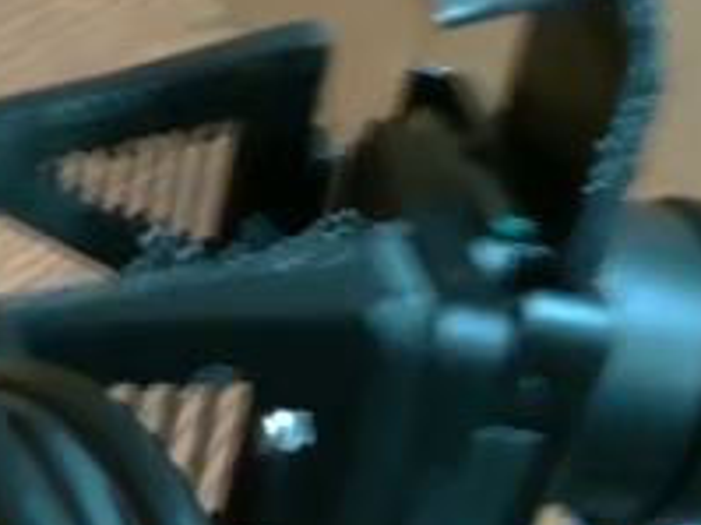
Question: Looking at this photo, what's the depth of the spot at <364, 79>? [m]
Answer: 0.855 meters

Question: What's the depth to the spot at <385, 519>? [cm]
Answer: 14.6 centimeters

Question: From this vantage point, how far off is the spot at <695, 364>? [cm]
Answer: 18.3 centimeters

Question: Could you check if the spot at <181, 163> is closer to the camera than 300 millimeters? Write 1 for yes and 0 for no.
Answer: 1

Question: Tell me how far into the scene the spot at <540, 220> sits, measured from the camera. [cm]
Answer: 17.9 centimeters

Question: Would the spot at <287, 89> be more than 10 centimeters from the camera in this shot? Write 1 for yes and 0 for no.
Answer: 1

